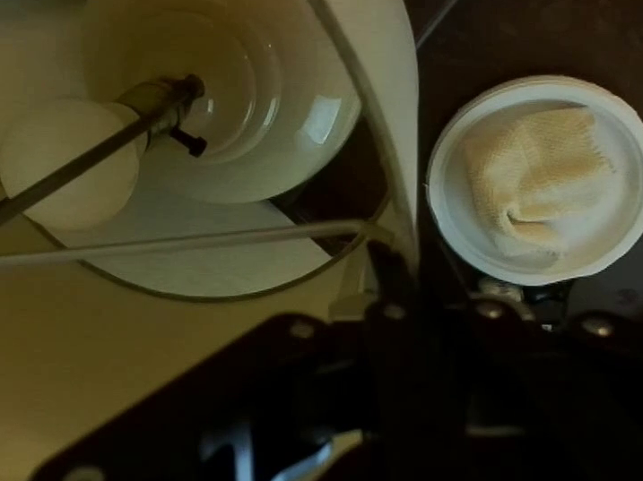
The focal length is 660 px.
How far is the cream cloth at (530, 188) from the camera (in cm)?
74.8
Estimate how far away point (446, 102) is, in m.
0.787
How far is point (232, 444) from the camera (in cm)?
10.2
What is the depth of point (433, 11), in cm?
63.6
